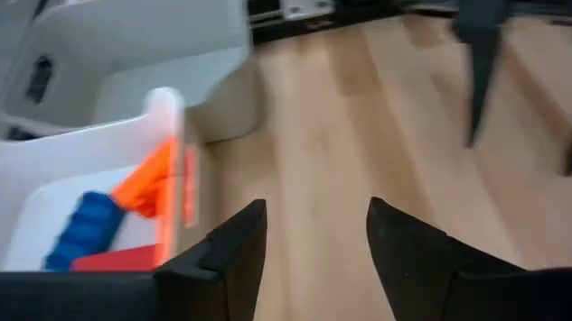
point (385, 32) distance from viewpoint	31.5 cm
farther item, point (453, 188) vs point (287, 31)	point (287, 31)
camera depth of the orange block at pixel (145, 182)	22.4 cm
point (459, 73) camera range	27.5 cm
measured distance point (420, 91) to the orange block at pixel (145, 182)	25.1 cm
